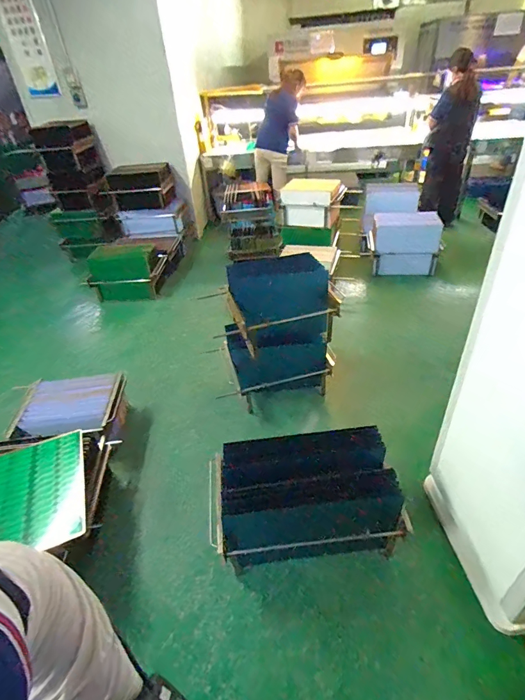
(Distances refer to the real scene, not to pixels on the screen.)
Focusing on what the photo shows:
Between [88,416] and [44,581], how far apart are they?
70.51 inches

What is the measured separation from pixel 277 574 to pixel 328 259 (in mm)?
2131

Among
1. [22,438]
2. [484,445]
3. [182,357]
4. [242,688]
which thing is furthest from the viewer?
[182,357]

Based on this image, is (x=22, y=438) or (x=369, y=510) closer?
(x=369, y=510)

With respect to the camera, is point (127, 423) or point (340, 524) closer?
point (340, 524)

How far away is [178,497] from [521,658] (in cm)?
132.3

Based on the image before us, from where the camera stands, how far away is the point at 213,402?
201.0cm

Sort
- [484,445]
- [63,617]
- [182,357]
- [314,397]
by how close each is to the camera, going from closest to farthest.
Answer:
[63,617], [484,445], [314,397], [182,357]

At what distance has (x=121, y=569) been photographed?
1461 mm

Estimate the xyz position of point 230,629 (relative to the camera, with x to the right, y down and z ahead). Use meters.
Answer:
(-0.105, 0.928, 1.283)

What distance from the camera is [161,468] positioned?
182.0cm

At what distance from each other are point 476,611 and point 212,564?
91.7 centimetres

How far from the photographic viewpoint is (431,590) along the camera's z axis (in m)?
1.337

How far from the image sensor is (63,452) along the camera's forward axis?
1.516 metres

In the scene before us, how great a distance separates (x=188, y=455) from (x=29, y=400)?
77.2cm

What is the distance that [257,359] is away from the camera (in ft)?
6.528

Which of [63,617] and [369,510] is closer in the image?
[63,617]

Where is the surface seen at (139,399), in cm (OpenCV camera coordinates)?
(-70.5, 28.4, 221.1)

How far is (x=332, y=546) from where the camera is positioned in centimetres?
136.8

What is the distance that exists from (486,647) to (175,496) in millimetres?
1248

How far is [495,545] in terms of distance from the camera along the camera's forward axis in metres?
1.299

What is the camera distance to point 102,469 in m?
1.598

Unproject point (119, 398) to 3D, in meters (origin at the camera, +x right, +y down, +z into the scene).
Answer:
(-0.692, 0.237, 1.869)
